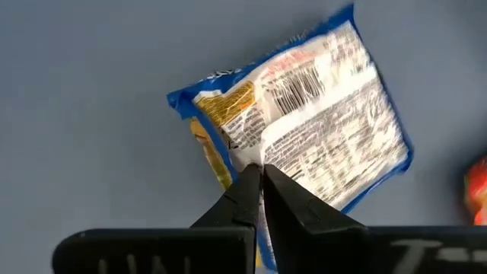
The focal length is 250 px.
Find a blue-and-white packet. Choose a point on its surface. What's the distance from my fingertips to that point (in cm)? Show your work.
Where the fingertips would meet: at (266, 177), depth ~ 10.9 cm
Blue-and-white packet: at (305, 114), depth ~ 12.4 cm
Ahead = object depth - fingertip depth = 12.4 - 10.9 = 1.5 cm
Right of the fingertips ~ 2.1 cm
Down from the fingertips ~ -2.9 cm
Total distance = sqrt(ahead**2 + right**2 + down**2) = sqrt(1.5**2 + 2.1**2 + (-2.9)**2) = 3.9 cm
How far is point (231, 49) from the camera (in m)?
0.159
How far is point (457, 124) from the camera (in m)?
0.187
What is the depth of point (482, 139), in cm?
19.1
